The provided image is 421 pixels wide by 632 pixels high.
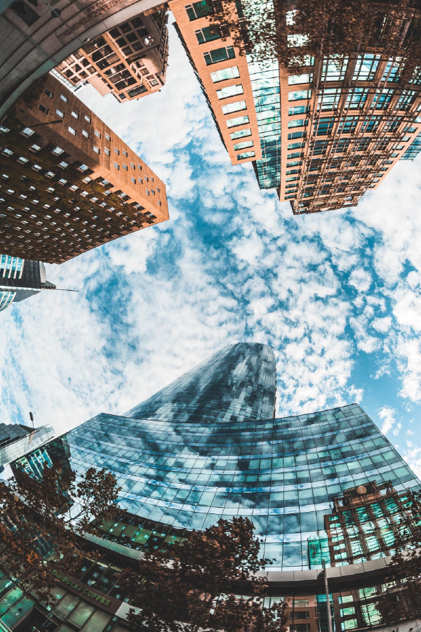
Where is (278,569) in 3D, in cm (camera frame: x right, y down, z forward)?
(563, 2087, 2308)

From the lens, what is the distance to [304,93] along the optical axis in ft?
107

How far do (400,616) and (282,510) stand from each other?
13.7 m

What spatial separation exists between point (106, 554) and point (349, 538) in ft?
70.0

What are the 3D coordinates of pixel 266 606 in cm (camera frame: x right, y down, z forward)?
(399, 2049, 1981)

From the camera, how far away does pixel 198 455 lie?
140ft

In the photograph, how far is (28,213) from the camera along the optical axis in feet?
145

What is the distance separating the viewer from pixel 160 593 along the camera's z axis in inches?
575

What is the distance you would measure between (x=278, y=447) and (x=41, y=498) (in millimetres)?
29484

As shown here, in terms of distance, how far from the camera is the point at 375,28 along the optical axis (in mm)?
22875

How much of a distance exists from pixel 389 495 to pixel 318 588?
9.95m

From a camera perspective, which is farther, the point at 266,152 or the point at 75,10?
the point at 266,152

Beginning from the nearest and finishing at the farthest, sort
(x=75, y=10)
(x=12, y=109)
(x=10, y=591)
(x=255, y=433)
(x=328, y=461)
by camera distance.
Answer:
(x=75, y=10) < (x=10, y=591) < (x=12, y=109) < (x=328, y=461) < (x=255, y=433)

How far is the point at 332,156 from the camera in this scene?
44000mm

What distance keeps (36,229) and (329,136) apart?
4948 cm

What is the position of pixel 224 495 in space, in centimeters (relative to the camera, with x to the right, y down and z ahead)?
(169, 2111, 3303)

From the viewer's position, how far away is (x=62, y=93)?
32.8 meters

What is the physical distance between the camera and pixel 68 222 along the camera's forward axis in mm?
49500

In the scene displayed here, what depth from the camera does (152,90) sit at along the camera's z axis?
71.8 m

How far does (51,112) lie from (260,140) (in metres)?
27.8

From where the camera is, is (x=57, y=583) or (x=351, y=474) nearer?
(x=57, y=583)

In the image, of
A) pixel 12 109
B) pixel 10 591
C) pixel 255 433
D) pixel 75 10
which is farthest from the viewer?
pixel 255 433
